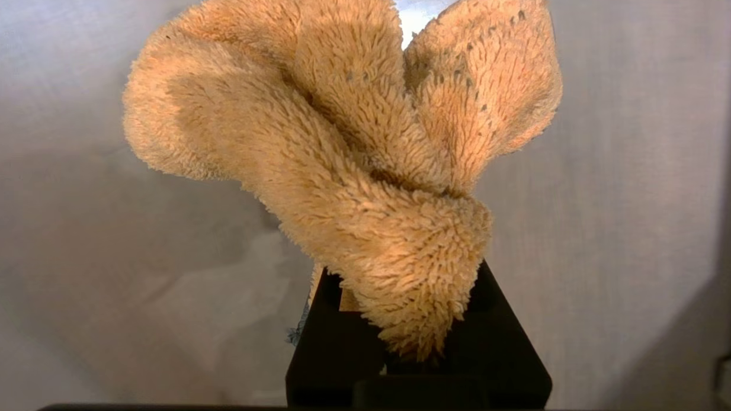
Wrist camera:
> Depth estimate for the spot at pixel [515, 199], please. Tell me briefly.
Looks like 337mm.
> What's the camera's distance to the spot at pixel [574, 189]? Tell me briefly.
344mm from the camera.
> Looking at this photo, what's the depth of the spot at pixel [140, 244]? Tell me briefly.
305mm from the camera.
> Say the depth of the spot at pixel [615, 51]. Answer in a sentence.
Its depth is about 305mm.
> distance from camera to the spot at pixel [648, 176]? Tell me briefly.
Depth: 351mm.
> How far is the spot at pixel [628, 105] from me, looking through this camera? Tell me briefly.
323mm or so.
